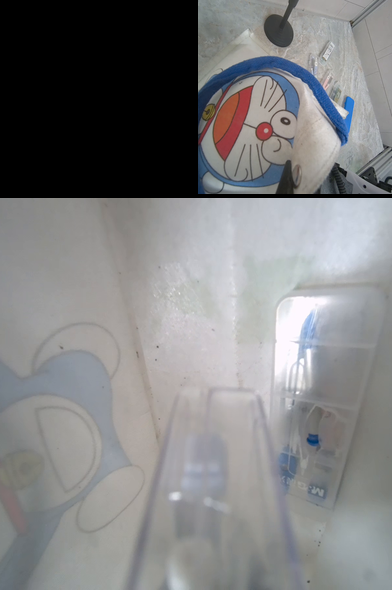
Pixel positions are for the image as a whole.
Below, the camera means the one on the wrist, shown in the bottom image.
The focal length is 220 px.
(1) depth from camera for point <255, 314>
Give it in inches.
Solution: 4.0 in
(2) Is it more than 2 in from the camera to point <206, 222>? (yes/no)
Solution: Yes
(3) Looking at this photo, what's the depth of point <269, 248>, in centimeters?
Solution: 8.7 cm
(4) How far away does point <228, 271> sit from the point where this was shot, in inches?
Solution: 3.9 in
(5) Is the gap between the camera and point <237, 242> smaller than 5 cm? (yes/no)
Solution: No
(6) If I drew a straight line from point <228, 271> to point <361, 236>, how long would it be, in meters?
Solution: 0.050 m
